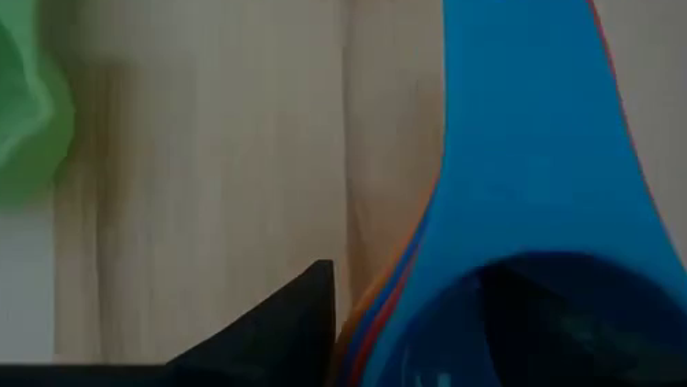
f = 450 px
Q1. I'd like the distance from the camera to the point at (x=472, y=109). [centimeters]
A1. 7.7 cm

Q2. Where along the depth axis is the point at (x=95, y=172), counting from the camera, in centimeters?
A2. 13.9 cm

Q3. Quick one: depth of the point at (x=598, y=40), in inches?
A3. 3.1 in

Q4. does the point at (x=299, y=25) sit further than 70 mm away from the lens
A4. Yes

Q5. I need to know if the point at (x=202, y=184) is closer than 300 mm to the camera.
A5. Yes

